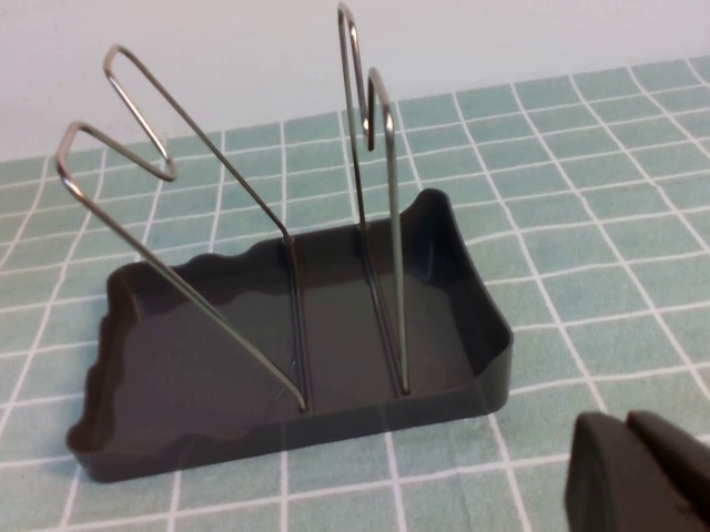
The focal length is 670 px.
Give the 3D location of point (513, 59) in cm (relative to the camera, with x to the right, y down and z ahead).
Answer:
(14.0, -19.4, 59.2)

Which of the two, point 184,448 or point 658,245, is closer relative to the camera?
point 184,448

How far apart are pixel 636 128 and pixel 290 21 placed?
0.940ft

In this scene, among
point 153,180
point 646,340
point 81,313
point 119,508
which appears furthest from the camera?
point 153,180

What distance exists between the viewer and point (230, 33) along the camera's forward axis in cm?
53.6

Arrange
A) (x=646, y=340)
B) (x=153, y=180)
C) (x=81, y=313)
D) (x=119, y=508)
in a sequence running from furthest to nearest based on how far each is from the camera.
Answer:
(x=153, y=180) → (x=81, y=313) → (x=646, y=340) → (x=119, y=508)

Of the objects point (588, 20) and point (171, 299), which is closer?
point (171, 299)

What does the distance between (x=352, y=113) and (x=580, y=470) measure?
0.496 meters

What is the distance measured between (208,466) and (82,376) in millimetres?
102

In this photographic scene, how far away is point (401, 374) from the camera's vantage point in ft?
1.176

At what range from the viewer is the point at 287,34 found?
545 millimetres

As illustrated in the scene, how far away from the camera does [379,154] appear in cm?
54.0

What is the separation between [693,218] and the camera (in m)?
0.445

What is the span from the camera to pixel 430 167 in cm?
51.7

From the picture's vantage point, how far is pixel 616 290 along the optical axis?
39.9cm

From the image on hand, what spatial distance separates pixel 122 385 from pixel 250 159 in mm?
242

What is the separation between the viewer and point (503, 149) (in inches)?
20.82

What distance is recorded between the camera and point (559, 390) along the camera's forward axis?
34.5 centimetres

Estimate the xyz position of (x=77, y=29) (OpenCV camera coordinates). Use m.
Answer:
(-0.211, -0.193, 0.519)

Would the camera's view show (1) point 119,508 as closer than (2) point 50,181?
Yes

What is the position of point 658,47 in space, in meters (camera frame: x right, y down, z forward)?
(0.273, -0.209, 0.606)

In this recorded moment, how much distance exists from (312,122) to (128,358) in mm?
288

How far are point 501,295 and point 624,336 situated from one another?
0.071 m
